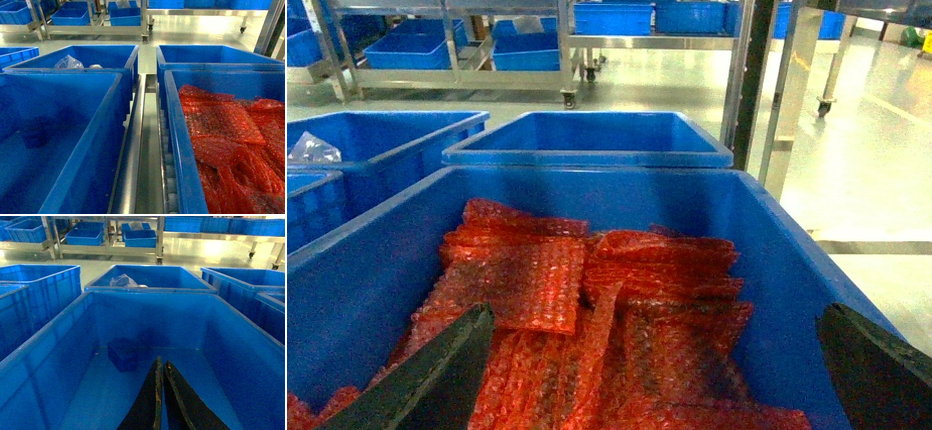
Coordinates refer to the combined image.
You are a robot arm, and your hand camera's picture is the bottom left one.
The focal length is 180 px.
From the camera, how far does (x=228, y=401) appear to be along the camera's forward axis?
0.345 m

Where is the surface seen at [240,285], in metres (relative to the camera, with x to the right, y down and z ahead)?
(0.272, -0.119, 0.518)

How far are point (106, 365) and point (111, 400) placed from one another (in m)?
0.103

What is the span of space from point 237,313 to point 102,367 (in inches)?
12.32

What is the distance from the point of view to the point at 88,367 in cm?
41.9

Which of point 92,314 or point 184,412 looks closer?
point 184,412

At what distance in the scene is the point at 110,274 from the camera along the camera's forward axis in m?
0.742

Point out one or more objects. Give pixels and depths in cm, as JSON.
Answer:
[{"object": "big blue tub", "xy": [53, 349], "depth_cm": 25.8}]

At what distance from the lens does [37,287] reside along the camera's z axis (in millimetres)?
535

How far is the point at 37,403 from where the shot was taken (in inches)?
8.61

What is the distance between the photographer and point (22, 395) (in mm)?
193

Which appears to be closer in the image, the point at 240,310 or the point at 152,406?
the point at 152,406

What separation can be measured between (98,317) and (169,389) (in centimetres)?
40.8

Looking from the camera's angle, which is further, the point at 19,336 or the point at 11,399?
the point at 19,336

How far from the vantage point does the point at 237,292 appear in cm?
54.8

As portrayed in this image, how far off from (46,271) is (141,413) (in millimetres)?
1006

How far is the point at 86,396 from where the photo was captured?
34.5 centimetres

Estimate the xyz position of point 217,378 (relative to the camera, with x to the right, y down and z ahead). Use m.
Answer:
(0.157, 0.115, 0.396)
